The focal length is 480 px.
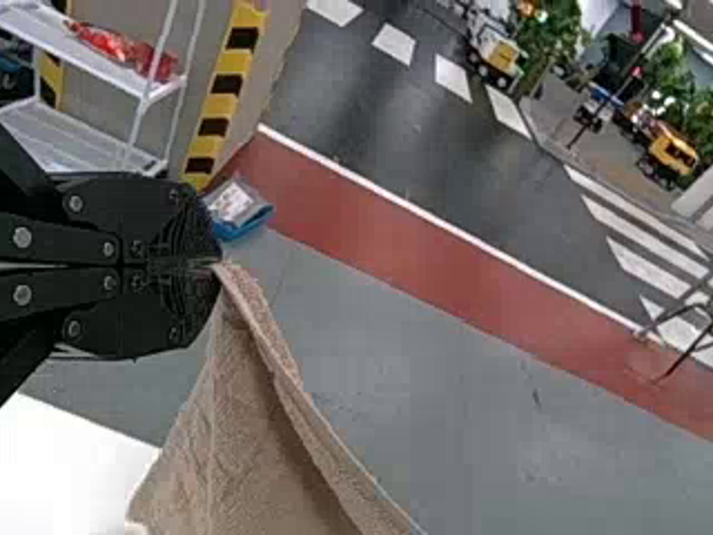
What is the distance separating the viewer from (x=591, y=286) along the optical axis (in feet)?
11.36

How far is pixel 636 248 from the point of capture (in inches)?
189.48

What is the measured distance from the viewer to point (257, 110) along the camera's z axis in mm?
2486

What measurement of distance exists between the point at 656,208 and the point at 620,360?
16.205 feet

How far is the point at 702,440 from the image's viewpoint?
8.401 feet

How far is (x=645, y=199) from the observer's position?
6.81 meters

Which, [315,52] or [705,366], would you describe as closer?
[705,366]

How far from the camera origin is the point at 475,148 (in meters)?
4.78

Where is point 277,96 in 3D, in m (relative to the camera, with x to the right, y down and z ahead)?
(-0.543, -1.183, 3.369)

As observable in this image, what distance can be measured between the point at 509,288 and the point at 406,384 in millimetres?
1266

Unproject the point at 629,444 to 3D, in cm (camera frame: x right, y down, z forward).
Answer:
(129.6, 84.2, 220.8)

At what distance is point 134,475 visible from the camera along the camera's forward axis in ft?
1.42

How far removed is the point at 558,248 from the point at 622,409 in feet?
5.20

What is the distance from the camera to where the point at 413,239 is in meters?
2.74

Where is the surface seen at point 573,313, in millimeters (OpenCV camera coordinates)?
(1383, 290, 2990)

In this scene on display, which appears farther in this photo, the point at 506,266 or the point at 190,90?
the point at 506,266

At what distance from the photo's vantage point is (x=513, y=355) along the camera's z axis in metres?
2.32

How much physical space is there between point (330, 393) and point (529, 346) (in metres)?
1.27

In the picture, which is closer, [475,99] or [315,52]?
[315,52]

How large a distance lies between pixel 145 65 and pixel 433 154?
106.94 inches

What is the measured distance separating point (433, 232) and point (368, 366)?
131.5cm

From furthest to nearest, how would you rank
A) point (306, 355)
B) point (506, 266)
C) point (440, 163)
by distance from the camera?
1. point (440, 163)
2. point (506, 266)
3. point (306, 355)

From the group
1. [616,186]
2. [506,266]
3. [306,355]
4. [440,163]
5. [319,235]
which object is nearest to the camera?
[306,355]
